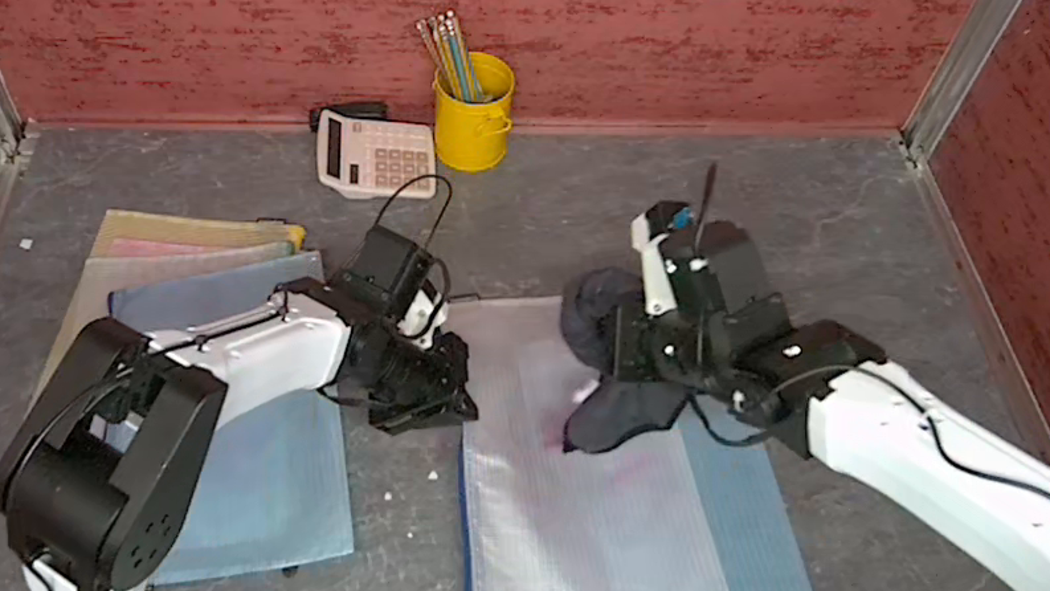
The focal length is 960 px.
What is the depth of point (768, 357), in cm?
62.9
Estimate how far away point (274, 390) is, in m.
0.647
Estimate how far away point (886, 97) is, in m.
1.221
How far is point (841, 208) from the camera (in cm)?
115.7
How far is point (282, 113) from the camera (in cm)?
124.9
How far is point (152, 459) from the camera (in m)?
0.515
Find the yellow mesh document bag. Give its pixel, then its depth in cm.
(147, 231), 113.3 cm
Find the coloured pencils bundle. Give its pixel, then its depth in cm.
(462, 78), 113.3 cm
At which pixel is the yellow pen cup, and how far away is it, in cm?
(472, 134), 114.7 cm
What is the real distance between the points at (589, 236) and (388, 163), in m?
0.258
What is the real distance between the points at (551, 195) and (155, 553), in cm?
73.6
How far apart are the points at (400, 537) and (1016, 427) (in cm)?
64.7
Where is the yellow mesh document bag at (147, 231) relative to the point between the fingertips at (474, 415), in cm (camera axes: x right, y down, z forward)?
-37.6, -17.9, 19.4
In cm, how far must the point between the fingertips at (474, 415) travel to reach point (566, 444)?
9.5
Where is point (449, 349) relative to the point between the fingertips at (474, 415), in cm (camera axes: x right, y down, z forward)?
-2.7, -7.5, -7.3
